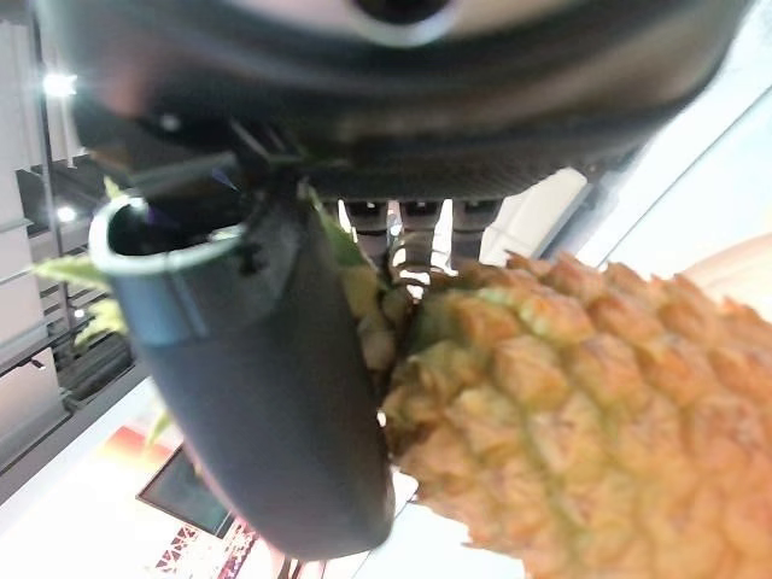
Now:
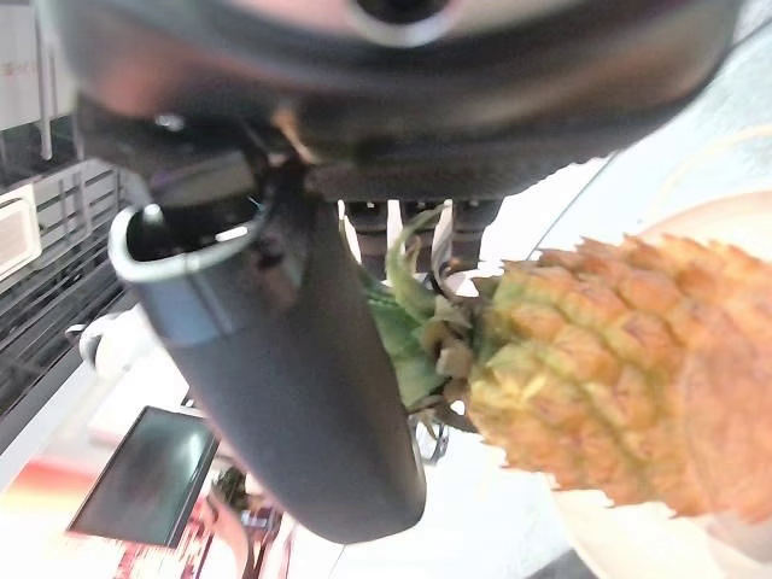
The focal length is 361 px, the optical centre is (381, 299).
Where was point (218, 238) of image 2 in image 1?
moved
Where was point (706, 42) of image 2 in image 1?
on the gripper
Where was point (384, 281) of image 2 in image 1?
hidden
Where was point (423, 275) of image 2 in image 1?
hidden
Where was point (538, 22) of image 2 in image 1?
on the gripper
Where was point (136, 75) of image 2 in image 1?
on the gripper
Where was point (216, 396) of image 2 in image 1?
on the gripper
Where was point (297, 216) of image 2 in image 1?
on the gripper
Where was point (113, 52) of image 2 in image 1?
on the gripper
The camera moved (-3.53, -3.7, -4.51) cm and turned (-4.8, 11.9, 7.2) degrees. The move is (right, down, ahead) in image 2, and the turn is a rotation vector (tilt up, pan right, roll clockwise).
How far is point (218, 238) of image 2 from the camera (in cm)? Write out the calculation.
Same point in image 1: it moved, so can't triangulate
Depth by eye ≈ 5.8 cm
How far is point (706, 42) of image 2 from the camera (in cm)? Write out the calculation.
Same point in image 1: it moves with the camera, so can't triangulate
Depth by eye ≈ 4.3 cm
